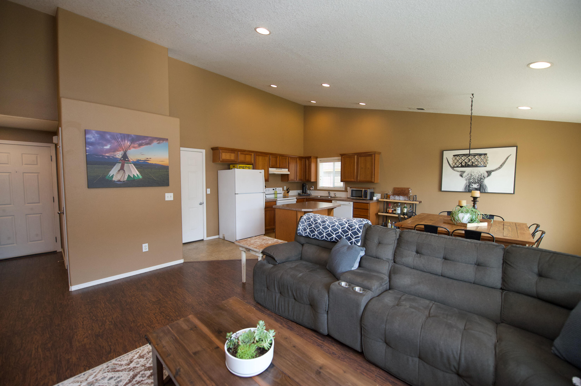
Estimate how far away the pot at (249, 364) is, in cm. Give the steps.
Opposite edges: (224, 348), (274, 348)
Actual size ≈ 27.7 cm
Size in the image = 274 − 224 = 50 px
Focal length ≈ 230 px
Distance from the camera = focal length × actual size / size in the image = 230 × 27.7 / 50 = 127.4 cm
